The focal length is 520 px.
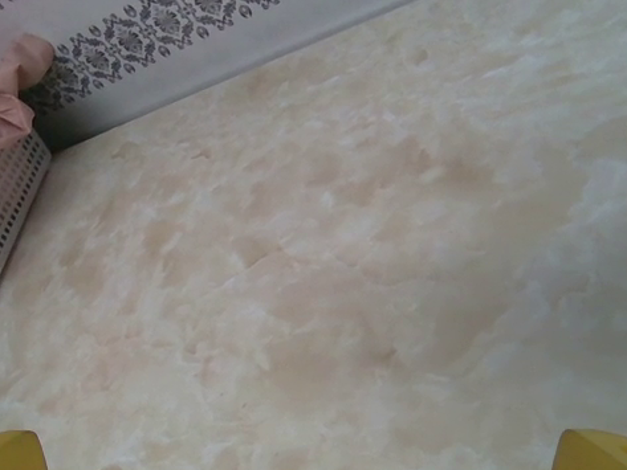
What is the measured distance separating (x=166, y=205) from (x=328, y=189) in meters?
0.19

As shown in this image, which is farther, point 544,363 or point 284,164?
point 284,164

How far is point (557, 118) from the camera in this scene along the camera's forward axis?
1.083 feet

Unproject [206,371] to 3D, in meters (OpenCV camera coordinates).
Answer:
(-0.075, 0.095, 0.356)

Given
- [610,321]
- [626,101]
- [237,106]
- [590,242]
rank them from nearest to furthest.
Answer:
1. [610,321]
2. [590,242]
3. [626,101]
4. [237,106]

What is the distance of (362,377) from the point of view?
0.965ft

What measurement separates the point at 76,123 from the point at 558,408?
2.327 feet

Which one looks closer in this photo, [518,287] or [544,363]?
[544,363]

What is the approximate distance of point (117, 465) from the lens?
0.35 meters

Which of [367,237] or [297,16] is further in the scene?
[297,16]

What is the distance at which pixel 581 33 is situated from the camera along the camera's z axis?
360 millimetres

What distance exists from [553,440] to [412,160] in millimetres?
205

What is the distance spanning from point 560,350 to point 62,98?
68.1 cm

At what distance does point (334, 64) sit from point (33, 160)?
424 mm

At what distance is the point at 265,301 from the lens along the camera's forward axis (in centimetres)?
36.6

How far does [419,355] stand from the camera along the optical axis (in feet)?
0.94

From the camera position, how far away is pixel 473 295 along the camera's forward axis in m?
0.29

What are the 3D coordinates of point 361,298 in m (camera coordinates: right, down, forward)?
(0.030, 0.040, 0.326)

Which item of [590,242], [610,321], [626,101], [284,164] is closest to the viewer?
[610,321]

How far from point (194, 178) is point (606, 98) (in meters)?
0.35

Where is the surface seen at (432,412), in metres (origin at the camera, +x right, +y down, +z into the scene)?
(0.061, 0.091, 0.263)

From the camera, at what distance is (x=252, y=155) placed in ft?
1.56

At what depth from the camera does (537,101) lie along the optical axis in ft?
1.13
